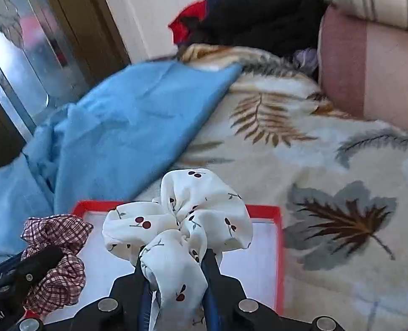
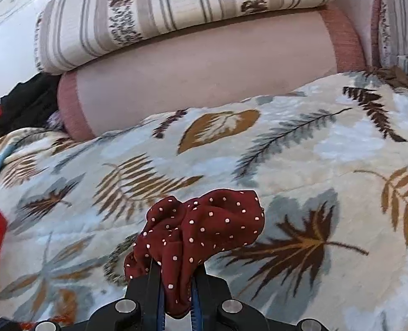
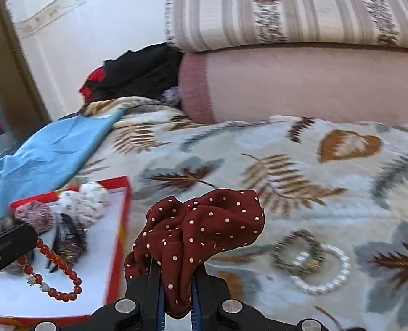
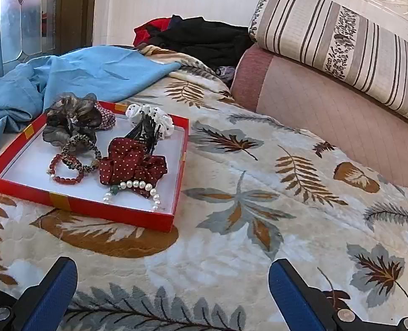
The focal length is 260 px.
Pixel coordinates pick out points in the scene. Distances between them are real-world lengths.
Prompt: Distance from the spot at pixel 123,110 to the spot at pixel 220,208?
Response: The distance is about 11 inches.

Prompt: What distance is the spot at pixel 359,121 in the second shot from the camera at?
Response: About 14 inches from the camera.

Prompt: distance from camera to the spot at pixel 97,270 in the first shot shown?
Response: 11 inches.

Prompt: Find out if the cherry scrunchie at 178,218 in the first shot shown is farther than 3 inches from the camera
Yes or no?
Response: Yes

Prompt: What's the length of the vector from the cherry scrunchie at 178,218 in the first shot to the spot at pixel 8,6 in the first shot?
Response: Roughly 40 inches in a straight line.

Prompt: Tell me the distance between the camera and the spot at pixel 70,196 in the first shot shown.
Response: The spot at pixel 70,196 in the first shot shown sits about 13 inches away.

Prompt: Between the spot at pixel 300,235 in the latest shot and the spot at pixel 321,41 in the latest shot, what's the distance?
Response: I get 21 inches.

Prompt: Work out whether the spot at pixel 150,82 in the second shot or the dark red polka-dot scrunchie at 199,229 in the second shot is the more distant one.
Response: Farther: the spot at pixel 150,82 in the second shot

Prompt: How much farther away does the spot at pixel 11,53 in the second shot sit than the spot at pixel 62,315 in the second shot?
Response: 21 inches more distance.

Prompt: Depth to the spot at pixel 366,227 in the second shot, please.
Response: Looks like 8 inches.

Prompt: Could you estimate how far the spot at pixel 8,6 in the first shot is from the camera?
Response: The spot at pixel 8,6 in the first shot sits about 23 inches away.

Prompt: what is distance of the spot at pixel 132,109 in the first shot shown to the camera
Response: Depth: 21 inches.

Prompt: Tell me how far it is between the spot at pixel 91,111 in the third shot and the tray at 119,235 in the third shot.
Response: roughly 25 inches

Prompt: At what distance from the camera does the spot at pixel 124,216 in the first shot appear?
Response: 5 inches, roughly.

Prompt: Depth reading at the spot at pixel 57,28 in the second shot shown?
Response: 20 inches from the camera.

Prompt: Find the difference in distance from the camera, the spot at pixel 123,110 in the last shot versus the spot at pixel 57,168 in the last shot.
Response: It's 6 inches deeper.

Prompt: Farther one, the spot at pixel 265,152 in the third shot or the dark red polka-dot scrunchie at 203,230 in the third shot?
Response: The spot at pixel 265,152 in the third shot.

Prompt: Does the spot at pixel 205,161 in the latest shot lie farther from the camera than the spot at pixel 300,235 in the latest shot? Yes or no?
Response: Yes

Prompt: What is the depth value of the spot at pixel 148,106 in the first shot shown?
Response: Somewhere near 20 inches.

